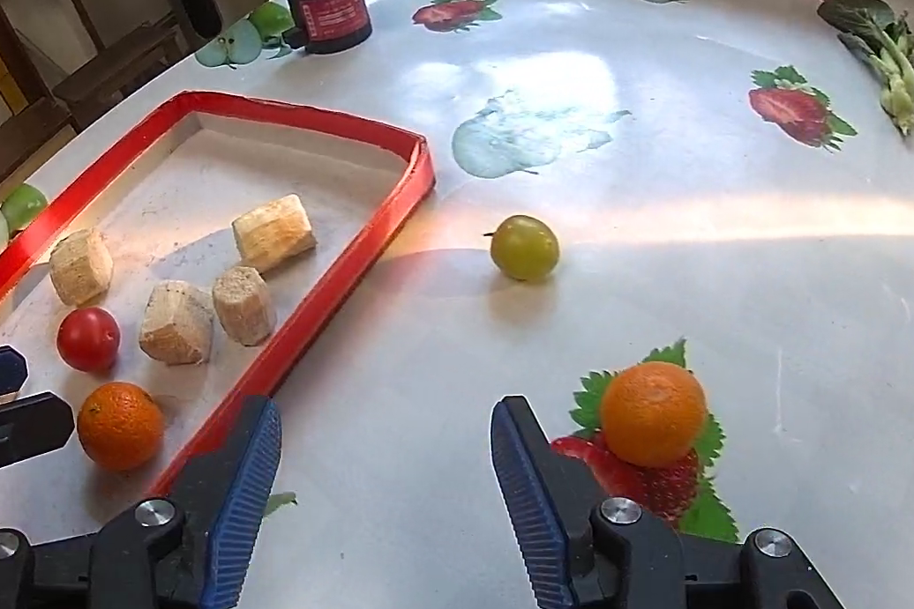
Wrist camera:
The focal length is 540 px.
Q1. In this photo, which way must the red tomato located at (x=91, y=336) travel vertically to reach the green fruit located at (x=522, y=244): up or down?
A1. up

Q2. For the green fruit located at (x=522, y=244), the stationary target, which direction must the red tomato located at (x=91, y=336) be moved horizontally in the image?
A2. right

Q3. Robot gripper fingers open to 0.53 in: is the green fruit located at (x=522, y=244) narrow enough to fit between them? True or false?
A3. false

